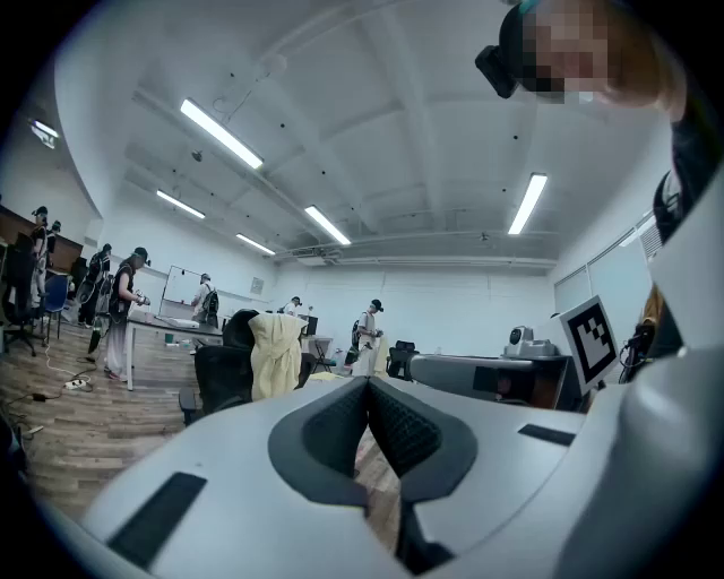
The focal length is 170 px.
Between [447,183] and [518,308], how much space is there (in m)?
3.121

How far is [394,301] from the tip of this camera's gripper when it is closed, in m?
4.339

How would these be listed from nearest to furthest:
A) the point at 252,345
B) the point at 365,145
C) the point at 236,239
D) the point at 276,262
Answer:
the point at 252,345
the point at 365,145
the point at 236,239
the point at 276,262

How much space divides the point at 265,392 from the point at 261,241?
5850mm

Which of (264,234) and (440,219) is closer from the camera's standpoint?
(440,219)

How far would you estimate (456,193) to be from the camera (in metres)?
2.896

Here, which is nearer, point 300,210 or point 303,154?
point 303,154

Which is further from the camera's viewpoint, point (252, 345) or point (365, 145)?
point (365, 145)

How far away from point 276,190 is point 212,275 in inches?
139.09

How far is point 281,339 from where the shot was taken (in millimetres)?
573

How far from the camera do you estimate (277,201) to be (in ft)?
11.254

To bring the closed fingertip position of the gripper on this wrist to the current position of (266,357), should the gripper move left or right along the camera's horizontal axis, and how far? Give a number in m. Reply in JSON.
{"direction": "left", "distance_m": 0.354}

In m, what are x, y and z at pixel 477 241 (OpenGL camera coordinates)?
(2.850, 1.225, -3.716)

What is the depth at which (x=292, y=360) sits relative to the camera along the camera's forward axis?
0.560 meters

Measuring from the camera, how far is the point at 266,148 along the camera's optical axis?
2.288 m

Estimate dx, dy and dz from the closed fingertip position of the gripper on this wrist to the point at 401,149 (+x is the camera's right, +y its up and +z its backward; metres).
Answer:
(0.602, 2.351, -2.180)

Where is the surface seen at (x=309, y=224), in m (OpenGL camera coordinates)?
(-1.448, 1.769, -4.289)

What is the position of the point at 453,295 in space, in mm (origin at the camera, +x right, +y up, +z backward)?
(2141, -127, -3816)

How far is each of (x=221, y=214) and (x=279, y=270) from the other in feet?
10.452

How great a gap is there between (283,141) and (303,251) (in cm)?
317.5

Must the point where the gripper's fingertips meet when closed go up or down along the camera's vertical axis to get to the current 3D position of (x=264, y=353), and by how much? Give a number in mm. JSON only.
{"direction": "down", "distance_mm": 173}

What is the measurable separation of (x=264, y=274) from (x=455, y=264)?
648.3 centimetres

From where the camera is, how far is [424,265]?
406.9cm

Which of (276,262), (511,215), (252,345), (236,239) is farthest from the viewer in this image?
(276,262)

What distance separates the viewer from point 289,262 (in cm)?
643.8

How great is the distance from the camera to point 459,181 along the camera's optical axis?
8.529 feet

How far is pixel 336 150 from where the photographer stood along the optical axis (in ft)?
7.985
